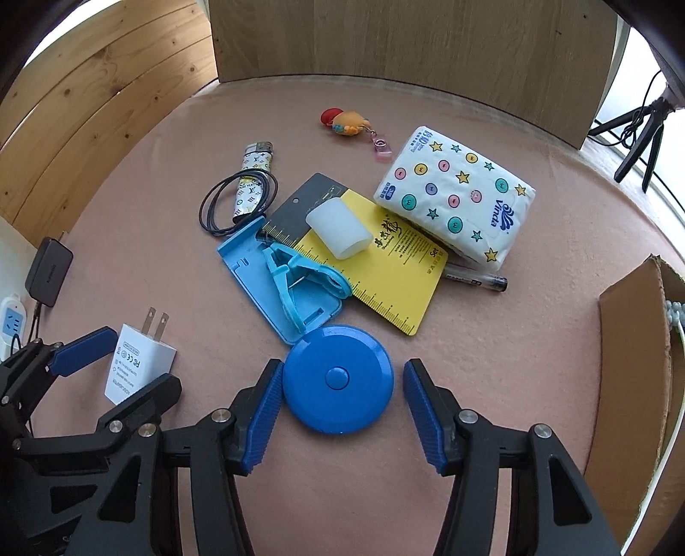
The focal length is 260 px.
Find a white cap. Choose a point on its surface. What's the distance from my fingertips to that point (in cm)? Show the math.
Where the fingertips would meet: at (345, 369), depth ≈ 12.9 cm
White cap: at (338, 226), depth ≈ 12.4 cm
Ahead = object depth - fingertip depth = 12.4 - 12.9 = -0.5 cm
Right of the fingertips ≈ -0.4 cm
Down from the fingertips ≈ -7.0 cm
Distance = √(ahead² + right² + down²) = √((-0.5)² + (-0.4)² + (-7.0)²) = 7.0 cm
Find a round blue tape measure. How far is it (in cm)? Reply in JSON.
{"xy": [338, 378], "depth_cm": 11.1}
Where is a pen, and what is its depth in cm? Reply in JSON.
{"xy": [475, 280], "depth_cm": 13.3}
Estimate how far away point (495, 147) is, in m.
0.19
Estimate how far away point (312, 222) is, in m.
0.13
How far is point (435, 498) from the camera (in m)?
0.10
